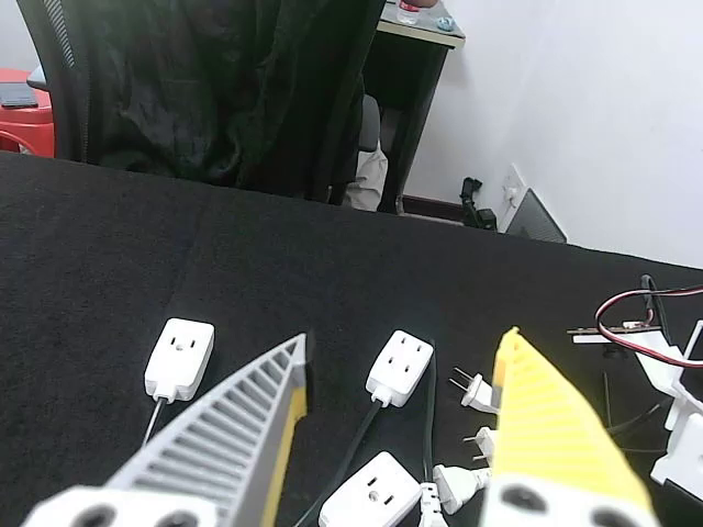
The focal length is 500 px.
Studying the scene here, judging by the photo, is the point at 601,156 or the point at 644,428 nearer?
the point at 644,428

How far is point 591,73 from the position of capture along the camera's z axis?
1050mm

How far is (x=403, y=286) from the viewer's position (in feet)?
1.37

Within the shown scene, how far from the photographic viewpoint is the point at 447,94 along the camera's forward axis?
1.41 metres

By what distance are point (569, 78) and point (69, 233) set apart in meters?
1.10

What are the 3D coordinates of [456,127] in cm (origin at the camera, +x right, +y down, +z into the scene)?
(33.9, -37.8, 146.1)

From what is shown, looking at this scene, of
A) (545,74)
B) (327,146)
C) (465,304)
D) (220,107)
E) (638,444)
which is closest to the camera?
(638,444)

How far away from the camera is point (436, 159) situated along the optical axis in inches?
60.10

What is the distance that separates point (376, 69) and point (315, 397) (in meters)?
1.18

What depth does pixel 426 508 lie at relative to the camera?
0.26 metres

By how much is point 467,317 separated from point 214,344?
0.654ft

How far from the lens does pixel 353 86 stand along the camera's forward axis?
25.16 inches

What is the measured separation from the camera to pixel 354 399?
0.32 meters

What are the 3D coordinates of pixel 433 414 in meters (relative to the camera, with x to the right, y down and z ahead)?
(0.059, 0.100, 0.318)

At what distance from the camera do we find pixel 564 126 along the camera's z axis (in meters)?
1.14

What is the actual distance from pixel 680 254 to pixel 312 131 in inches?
24.58

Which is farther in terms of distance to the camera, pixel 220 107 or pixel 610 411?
pixel 220 107
